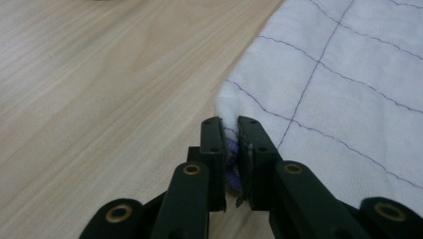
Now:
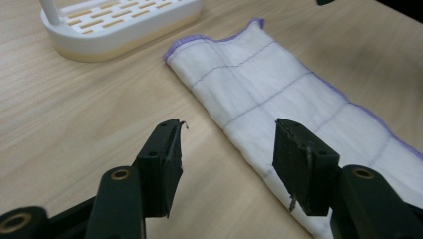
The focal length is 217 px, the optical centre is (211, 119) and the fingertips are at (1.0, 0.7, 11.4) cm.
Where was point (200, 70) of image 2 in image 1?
out of view
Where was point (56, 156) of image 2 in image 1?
[100, 90]
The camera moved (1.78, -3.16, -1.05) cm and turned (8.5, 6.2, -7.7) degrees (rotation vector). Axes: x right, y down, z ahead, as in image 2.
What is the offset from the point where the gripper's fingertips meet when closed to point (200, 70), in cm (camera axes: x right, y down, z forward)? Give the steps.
Match in image 1: out of view, so can't triangulate
Estimated depth: about 18.4 cm
Right of the camera = (x - centre x) * depth / focal length = (200 - 211) * 18.4 / 217 = -0.9 cm
Down from the camera = (y - centre y) * depth / focal length = (70 - 119) * 18.4 / 217 = -4.2 cm
From the fingertips = (right, down, depth) - fingertips = (-0.9, -4.2, 18.4) - (1.0, 0.7, 11.4) = (-1.9, -4.9, 7.0) cm
If I closed now, would that point be between the fingertips? no
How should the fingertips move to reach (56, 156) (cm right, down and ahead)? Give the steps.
Match in image 1: (100, 90)
Lens distortion: small
Without the rotation = (100, 90) rotated by (-8.5, -6.2, 7.7) degrees = (74, 105)
Shift in y = 105 - 156 = -51 px
Pixels from centre = 105 - 119 = -14 px
Depth = (focal length * move down - pixels from centre * move ahead) / shift = (217 * (-3.16) - (-14) * (-1.05)) / (-51) = (-685.72 - 14.7) / (-51) = -700.42 / (-51) = 13.7 cm
Right of the camera = (x - centre x) * depth / focal length = (56 - 211) * 13.7 / 217 = -9.8 cm
Down from the camera = (y - centre y) * depth / focal length = (156 - 119) * 13.7 / 217 = 2.3 cm
From the fingertips = (right, down, depth) - fingertips = (-9.8, 2.3, 13.7) - (1.0, 0.7, 11.4) = (-10.8, 1.6, 2.3) cm
If I closed now, would that point be between the fingertips? no
